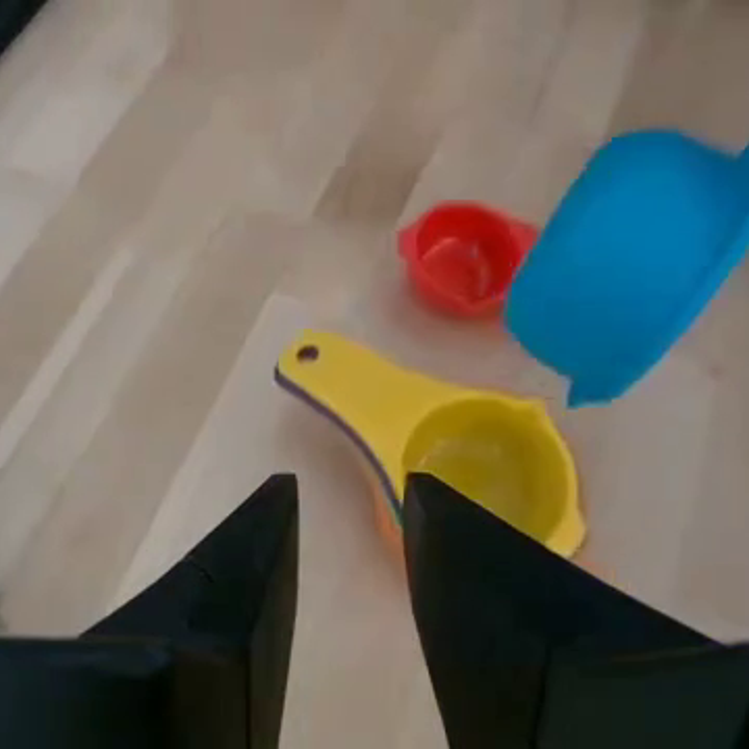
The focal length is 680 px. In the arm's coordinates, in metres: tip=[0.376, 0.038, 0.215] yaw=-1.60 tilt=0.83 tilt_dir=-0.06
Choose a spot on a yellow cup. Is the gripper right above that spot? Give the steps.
Yellow cup: pixel (467, 435)
Going straight down, the gripper lands at: (295, 650)
Offset right in the image ≈ 0.073 m
Offset up in the image ≈ 0.081 m
Image right, in the arm's axes = (cos(yaw), sin(yaw)) = (cos(-1.60), sin(-1.60)) = (-0.029, -1.000)
Image up, in the arm's axes = (-sin(yaw), cos(yaw)) = (1.000, -0.029)
Move = offset right · image right + offset up · image up = 0.073 · (-0.029, -1.000) + 0.081 · (1.000, -0.029) = (0.079, -0.075) m
New position = tip + move = (0.376, 0.038) + (0.079, -0.075) = (0.455, -0.037) m
Distance to move = √(0.079² + (-0.075)²) = 0.109 m
Lined up (within 0.02 m)? 0.109 ≥ 0.02, so no
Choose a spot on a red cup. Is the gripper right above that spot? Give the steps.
Red cup: pixel (467, 246)
Going straight down, the gripper lands at: (295, 650)
Offset right in the image ≈ 0.095 m
Offset up in the image ≈ 0.205 m
Image right, in the arm's axes = (cos(yaw), sin(yaw)) = (cos(-1.60), sin(-1.60)) = (-0.029, -1.000)
Image up, in the arm's axes = (-sin(yaw), cos(yaw)) = (1.000, -0.029)
Move = offset right · image right + offset up · image up = 0.095 · (-0.029, -1.000) + 0.205 · (1.000, -0.029) = (0.202, -0.101) m
New position = tip + move = (0.376, 0.038) + (0.202, -0.101) = (0.578, -0.063) m
Distance to move = √(0.202² + (-0.101)²) = 0.226 m
Lined up (within 0.02 m)? 0.226 ≥ 0.02, so no
